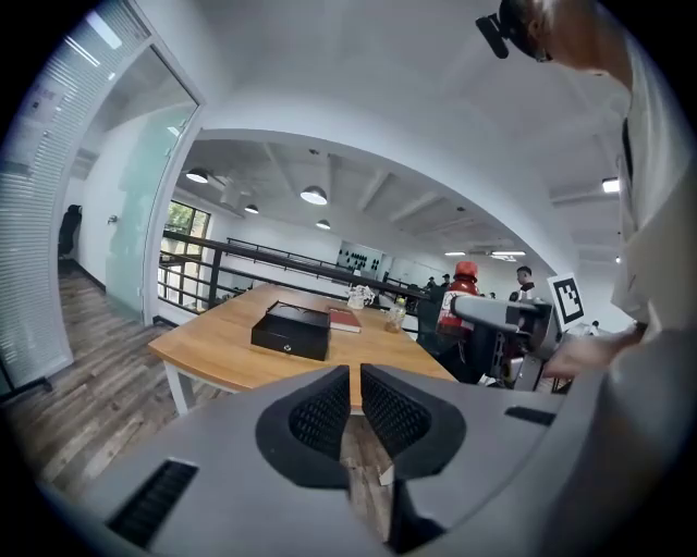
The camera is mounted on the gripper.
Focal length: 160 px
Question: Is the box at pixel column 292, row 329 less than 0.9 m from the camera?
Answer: yep

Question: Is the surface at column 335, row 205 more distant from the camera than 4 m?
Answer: yep

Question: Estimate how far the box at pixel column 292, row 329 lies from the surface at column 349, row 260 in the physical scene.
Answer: 7.22 m

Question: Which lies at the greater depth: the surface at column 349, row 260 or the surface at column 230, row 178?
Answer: the surface at column 349, row 260

